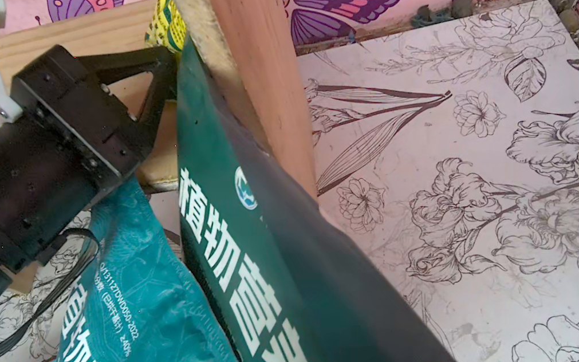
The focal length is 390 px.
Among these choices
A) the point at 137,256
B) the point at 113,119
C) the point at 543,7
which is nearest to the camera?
the point at 113,119

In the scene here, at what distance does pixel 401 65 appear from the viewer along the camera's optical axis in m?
0.537

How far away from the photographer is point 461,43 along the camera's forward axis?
53.2 centimetres

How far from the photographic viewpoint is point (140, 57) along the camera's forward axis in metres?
0.232

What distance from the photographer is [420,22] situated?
1.864 feet

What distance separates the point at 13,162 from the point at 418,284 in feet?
1.197

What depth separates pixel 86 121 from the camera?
0.629ft

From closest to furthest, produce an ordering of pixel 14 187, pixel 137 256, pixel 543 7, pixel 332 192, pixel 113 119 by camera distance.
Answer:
pixel 14 187 → pixel 113 119 → pixel 137 256 → pixel 332 192 → pixel 543 7

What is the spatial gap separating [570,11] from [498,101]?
0.685 feet

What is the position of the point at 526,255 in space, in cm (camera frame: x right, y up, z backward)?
(23.7, -6.9, -39.8)

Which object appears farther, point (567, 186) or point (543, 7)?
point (543, 7)

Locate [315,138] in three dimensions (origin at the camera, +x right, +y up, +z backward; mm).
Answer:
(34, 53, -513)

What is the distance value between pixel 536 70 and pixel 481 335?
12.38 inches

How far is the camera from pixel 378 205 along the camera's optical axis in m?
0.454

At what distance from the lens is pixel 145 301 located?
208mm

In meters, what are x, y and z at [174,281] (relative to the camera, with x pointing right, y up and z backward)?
(-0.061, -0.049, -0.202)

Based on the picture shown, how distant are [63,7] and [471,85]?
0.560m

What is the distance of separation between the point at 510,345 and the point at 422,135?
0.751ft

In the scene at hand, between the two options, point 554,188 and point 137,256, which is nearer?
point 137,256

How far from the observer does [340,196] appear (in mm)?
469

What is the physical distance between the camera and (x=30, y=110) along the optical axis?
0.192 metres

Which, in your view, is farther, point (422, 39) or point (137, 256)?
point (422, 39)

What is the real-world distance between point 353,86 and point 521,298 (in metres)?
0.308
